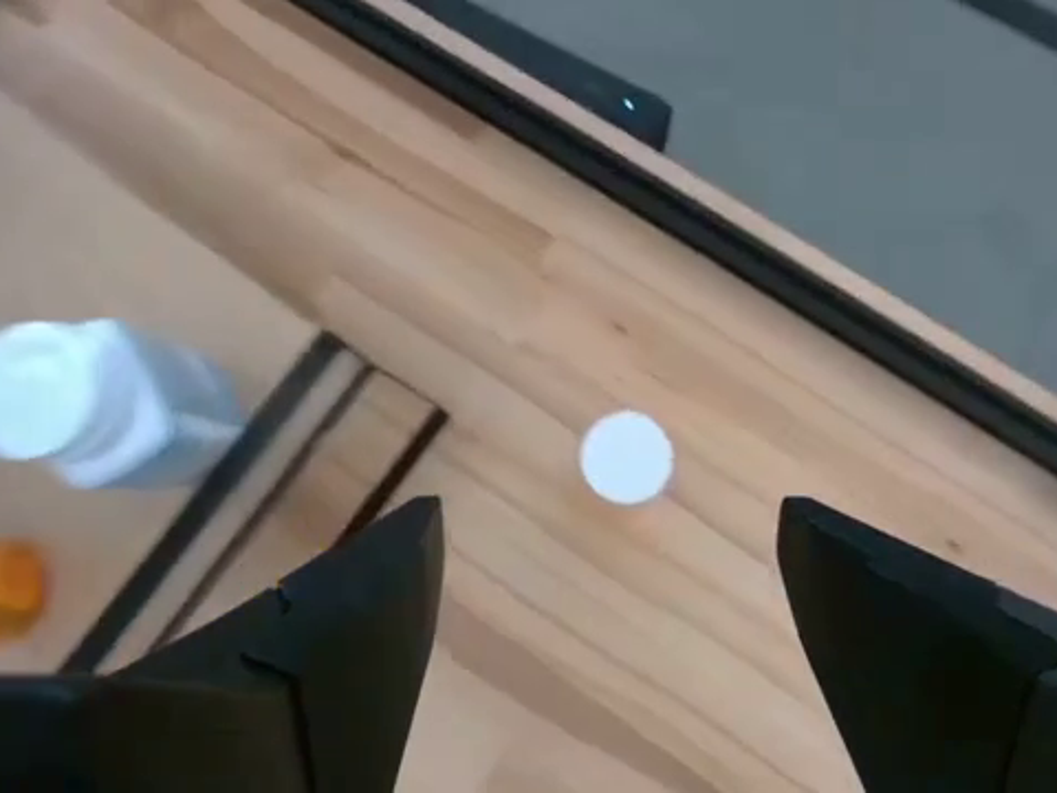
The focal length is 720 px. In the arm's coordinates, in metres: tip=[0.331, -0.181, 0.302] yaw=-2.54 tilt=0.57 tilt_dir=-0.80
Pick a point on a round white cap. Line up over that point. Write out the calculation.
Round white cap: pixel (628, 450)
Where the gripper would land: (624, 540)
Offset right in the image ≈ 0.002 m
Offset up in the image ≈ 0.042 m
Image right, in the arm's axes = (cos(yaw), sin(yaw)) = (cos(-2.54), sin(-2.54)) = (-0.824, -0.566)
Image up, in the arm's axes = (-sin(yaw), cos(yaw)) = (0.566, -0.824)
Move = offset right × image right + offset up × image up = 0.002 × (-0.824, -0.566) + 0.042 × (0.566, -0.824) = (0.022, -0.036) m
New position = tip + move = (0.331, -0.181) + (0.022, -0.036) = (0.353, -0.217) m
Distance to move = √(0.022² + (-0.036)²) = 0.042 m
Lined up already (within 0.02 m)? 0.042 ≥ 0.02, so no
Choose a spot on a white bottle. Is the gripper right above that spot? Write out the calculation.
White bottle: pixel (89, 397)
Where the gripper would land: (624, 540)
Offset right in the image ≈ -0.147 m
Offset up in the image ≈ 0.035 m
Image right, in the arm's axes = (cos(yaw), sin(yaw)) = (cos(-2.54), sin(-2.54)) = (-0.824, -0.566)
Image up, in the arm's axes = (-sin(yaw), cos(yaw)) = (0.566, -0.824)
Move = offset right × image right + offset up × image up = -0.147 × (-0.824, -0.566) + 0.035 × (0.566, -0.824) = (0.141, 0.054) m
New position = tip + move = (0.331, -0.181) + (0.141, 0.054) = (0.472, -0.127) m
Distance to move = √(0.141² + 0.054²) = 0.151 m
Lined up (within 0.02 m)? 0.151 ≥ 0.02, so no
